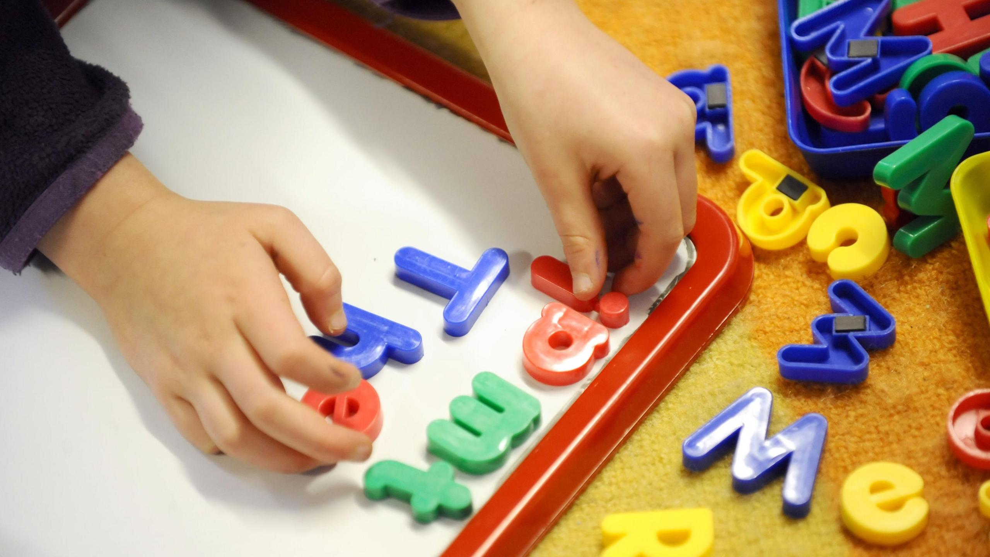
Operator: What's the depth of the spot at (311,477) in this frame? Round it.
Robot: about 15 inches
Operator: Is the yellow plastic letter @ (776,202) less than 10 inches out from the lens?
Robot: no
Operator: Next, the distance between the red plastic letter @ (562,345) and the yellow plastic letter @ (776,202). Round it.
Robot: about 3 inches
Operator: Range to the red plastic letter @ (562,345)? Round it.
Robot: about 15 inches
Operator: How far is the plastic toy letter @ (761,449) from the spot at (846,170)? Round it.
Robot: about 4 inches
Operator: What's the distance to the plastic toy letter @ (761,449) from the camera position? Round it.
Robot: about 14 inches
